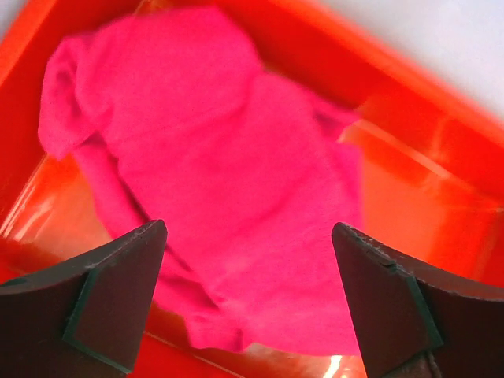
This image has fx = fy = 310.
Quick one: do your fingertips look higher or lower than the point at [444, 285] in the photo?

Higher.

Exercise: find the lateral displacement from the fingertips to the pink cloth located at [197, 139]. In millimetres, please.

Left 39 mm.

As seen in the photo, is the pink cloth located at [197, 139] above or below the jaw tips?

Above.

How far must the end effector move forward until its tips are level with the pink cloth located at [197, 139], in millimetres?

88 mm.

